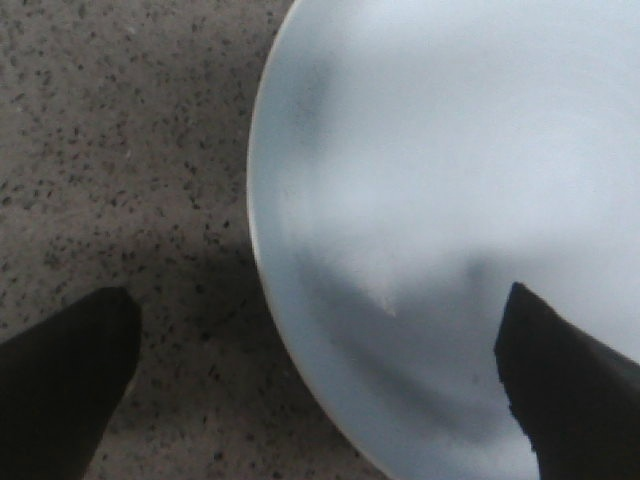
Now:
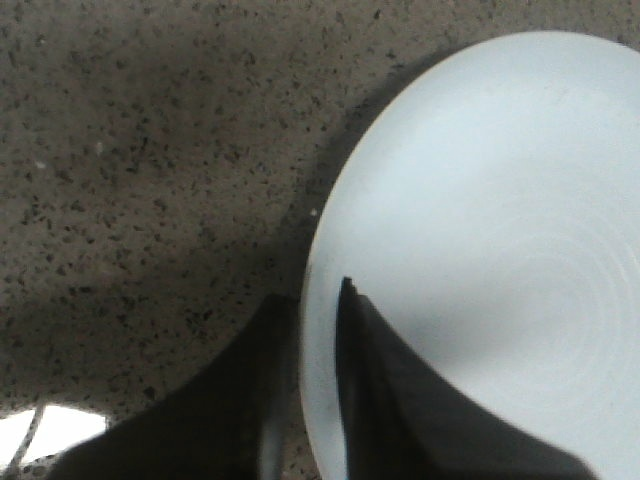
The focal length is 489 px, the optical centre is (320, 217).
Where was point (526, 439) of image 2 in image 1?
on the gripper
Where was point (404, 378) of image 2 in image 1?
on the gripper
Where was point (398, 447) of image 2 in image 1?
on the gripper
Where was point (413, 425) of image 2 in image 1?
on the gripper
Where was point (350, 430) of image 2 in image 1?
on the gripper
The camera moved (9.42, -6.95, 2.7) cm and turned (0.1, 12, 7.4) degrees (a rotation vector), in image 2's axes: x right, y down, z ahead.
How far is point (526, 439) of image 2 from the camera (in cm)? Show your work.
Same point in image 1: it moves with the camera, so can't triangulate
Depth ≈ 6.7 cm
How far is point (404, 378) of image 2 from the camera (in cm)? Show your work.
Same point in image 1: it moves with the camera, so can't triangulate
Depth ≈ 8.4 cm
